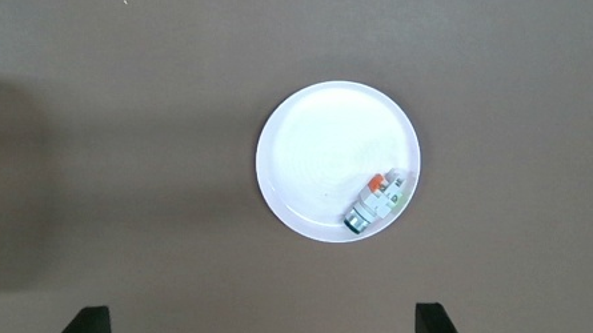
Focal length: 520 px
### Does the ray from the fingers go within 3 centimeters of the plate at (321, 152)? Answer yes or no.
No

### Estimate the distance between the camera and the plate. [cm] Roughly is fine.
59 centimeters

